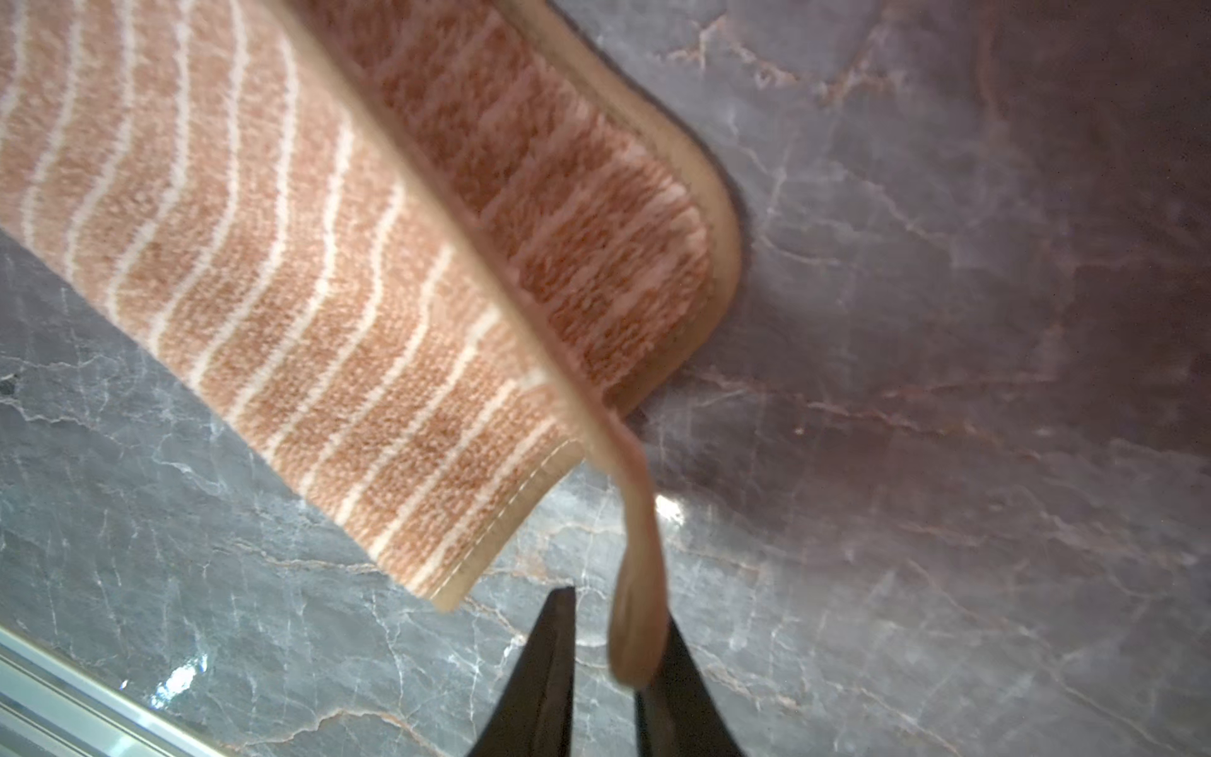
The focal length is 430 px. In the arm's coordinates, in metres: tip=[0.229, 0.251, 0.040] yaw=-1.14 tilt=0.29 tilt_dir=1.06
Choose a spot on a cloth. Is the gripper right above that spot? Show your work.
Cloth: pixel (296, 263)
Where the gripper would land: (619, 531)
Offset right in the picture ≈ -0.082 m
Offset up in the picture ≈ 0.071 m
Picture right, in the arm's axes = (cos(yaw), sin(yaw)) = (cos(-1.14), sin(-1.14)) = (0.418, -0.909)
Picture up, in the arm's axes = (-sin(yaw), cos(yaw)) = (0.909, 0.418)
Move = offset right * picture right + offset up * picture up = -0.082 * (0.418, -0.909) + 0.071 * (0.909, 0.418) = (0.030, 0.104) m
Target = tip + move = (0.229, 0.251) + (0.030, 0.104) = (0.259, 0.355) m
Distance to move = sqrt(0.030^2 + 0.104^2) = 0.108 m
Lined up (within 0.02 m)? 0.108 >= 0.02, so no
